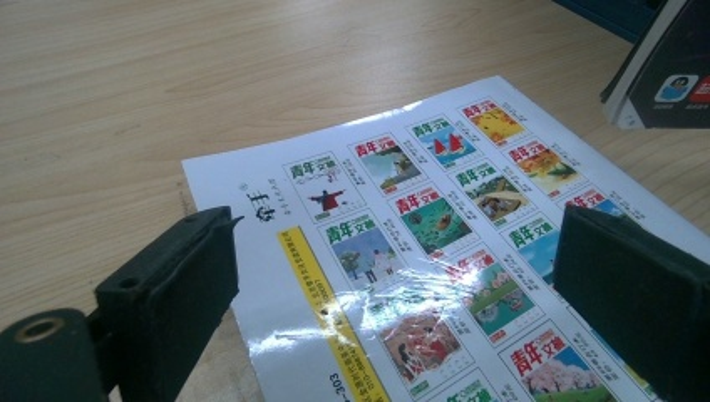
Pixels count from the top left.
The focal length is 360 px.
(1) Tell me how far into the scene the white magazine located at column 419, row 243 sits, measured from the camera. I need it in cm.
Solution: 14.8
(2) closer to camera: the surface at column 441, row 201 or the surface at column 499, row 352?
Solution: surface at column 499, row 352
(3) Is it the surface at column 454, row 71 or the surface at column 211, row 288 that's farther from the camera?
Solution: surface at column 454, row 71
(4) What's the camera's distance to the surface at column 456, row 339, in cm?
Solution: 12.7
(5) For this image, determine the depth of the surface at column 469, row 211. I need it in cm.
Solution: 15.9
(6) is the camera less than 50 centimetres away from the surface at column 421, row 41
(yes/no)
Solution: Yes.
